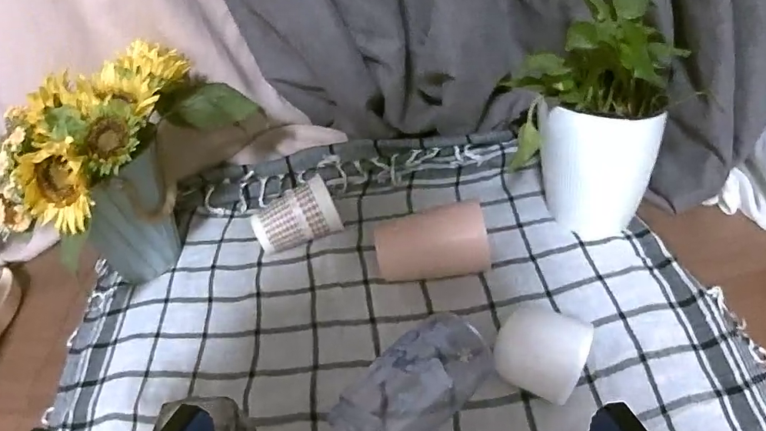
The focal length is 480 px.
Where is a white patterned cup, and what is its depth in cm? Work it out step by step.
Position in the image: (302, 215)
Endpoints: (255, 236), (333, 201)
Size in pixels = √((333 - 255)² + (236 - 201)²) = 85 px
True size ≈ 9.6 cm
Depth = focal length × true size / size in pixels = 480 × 9.6 / 85 = 54.2 cm
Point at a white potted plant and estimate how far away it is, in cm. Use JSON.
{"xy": [606, 91], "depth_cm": 43.3}
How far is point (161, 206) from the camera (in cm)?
49.5
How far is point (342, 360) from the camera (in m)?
0.42
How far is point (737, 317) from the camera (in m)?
0.39
